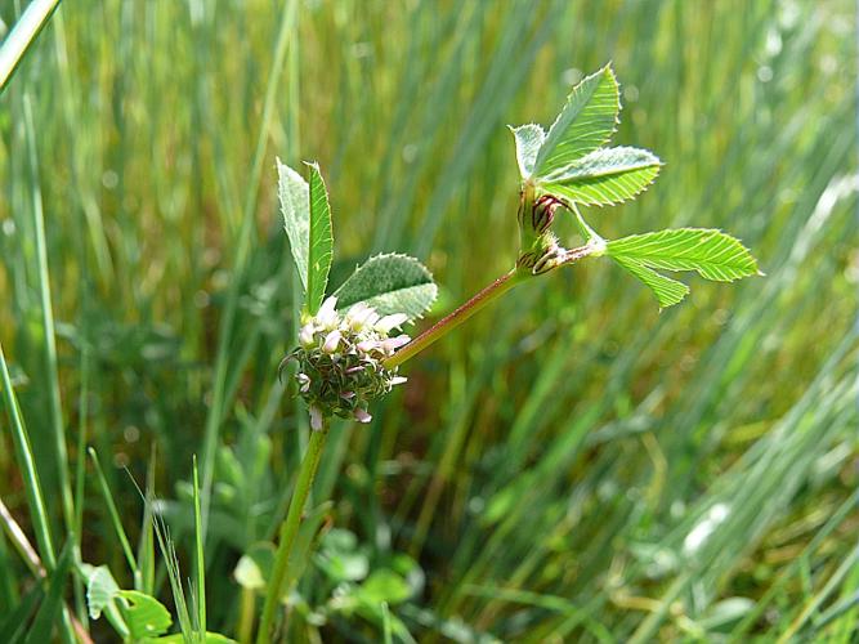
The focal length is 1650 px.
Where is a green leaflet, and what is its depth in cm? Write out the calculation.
Position in the image: (681, 258)
Edge pixels: (605, 253), (756, 262)
Size in the image = √((756 − 605)² + (262 − 253)²) = 151 px
Real size ≈ 1.4 cm
Distance = focal length × real size / size in the image = 1650 × 1.4 / 151 = 15.3 cm
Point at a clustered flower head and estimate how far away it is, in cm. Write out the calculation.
Position in the image: (347, 359)
Edge pixels: (314, 429), (371, 307)
Size in the image = √((371 − 314)² + (429 − 307)²) = 135 px
Real size ≈ 1.2 cm
Distance = focal length × real size / size in the image = 1650 × 1.2 / 135 = 14.7 cm
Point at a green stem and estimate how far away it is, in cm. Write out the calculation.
Position in the image: (456, 317)
Edge pixels: (385, 366), (520, 272)
Size in the image = √((520 − 385)² + (366 − 272)²) = 165 px
Real size ≈ 1.5 cm
Distance = focal length × real size / size in the image = 1650 × 1.5 / 165 = 15.0 cm
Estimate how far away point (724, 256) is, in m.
0.156
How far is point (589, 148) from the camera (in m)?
0.155
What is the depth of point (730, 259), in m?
0.156
